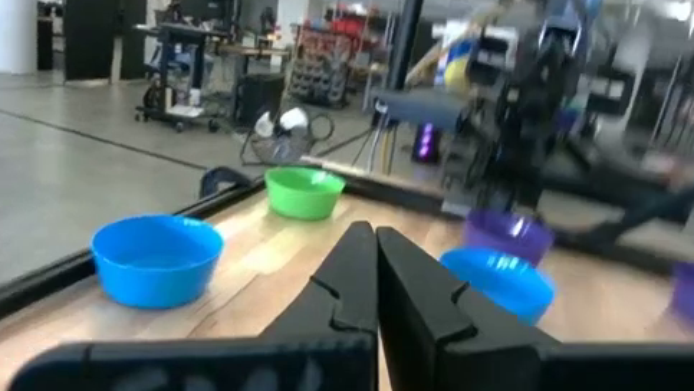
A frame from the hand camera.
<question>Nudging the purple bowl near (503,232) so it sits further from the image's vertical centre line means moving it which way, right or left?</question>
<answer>Right</answer>
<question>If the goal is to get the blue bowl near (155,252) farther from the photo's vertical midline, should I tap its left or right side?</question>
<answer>Right</answer>
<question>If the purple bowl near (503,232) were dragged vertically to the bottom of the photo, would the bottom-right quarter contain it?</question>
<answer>Yes</answer>
